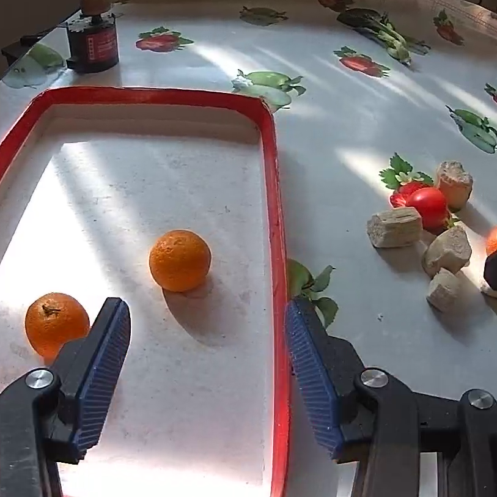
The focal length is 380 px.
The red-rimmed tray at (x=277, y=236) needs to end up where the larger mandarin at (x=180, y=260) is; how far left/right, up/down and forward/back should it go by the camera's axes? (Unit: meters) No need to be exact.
left by 0.06 meters; down by 0.01 meters; back by 0.02 meters
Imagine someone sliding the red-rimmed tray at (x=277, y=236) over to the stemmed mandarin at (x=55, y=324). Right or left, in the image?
left
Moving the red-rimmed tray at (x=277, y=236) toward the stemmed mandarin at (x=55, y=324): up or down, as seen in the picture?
down
